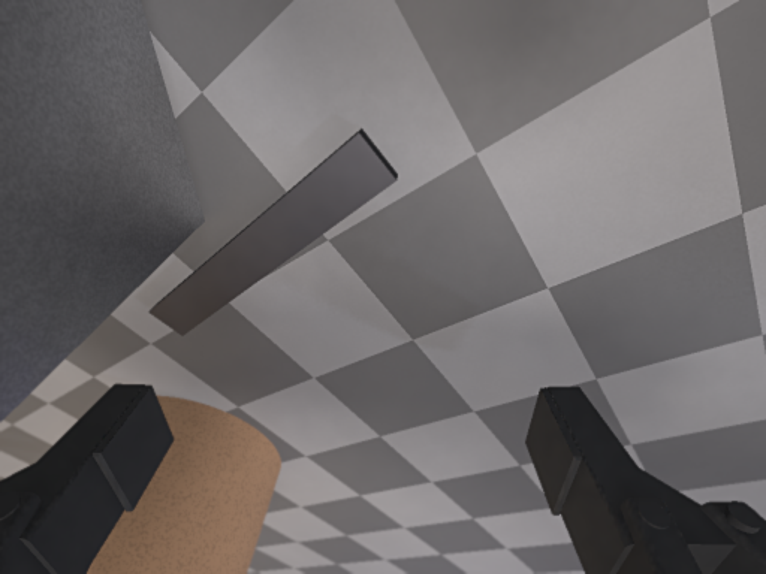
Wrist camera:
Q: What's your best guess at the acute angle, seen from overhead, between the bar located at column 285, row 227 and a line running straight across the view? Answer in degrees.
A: 39
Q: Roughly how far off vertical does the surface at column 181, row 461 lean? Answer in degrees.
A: 1
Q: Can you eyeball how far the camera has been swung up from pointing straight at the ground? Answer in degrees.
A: 39
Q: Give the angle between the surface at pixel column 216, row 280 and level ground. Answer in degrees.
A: 0
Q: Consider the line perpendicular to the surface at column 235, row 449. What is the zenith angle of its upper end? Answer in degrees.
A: 89
